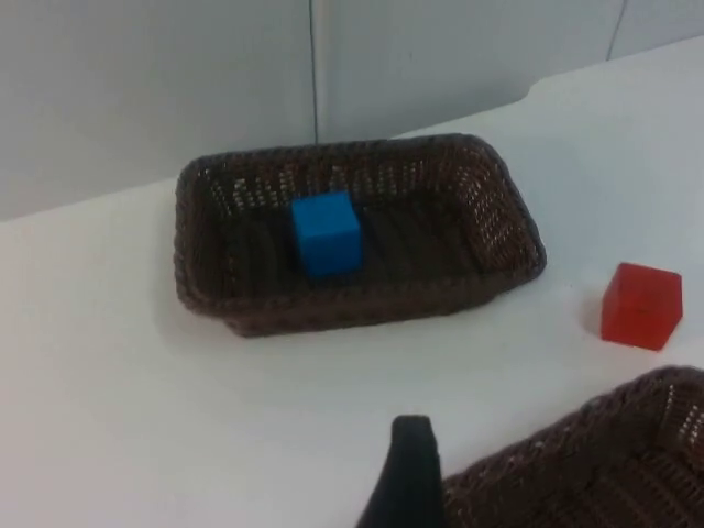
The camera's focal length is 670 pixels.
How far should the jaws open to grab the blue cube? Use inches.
Side to side, the width of the blue cube is about 2.2 inches.
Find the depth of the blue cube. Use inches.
The depth of the blue cube is 21.8 inches.
